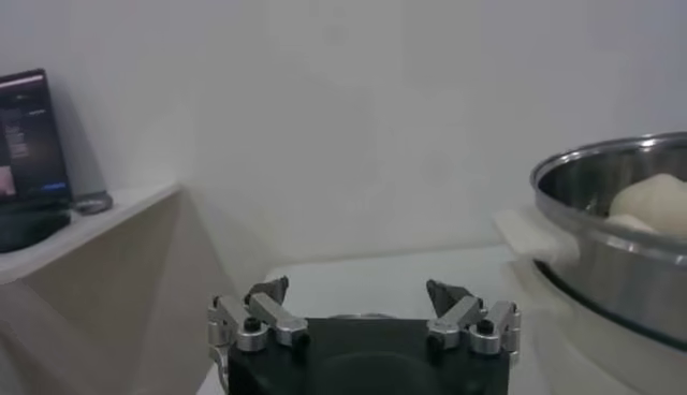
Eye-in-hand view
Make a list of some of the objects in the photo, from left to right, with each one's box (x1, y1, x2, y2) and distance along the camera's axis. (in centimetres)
1. black laptop: [0, 70, 72, 252], 72.3 cm
2. metal steamer pot: [495, 132, 687, 351], 22.1 cm

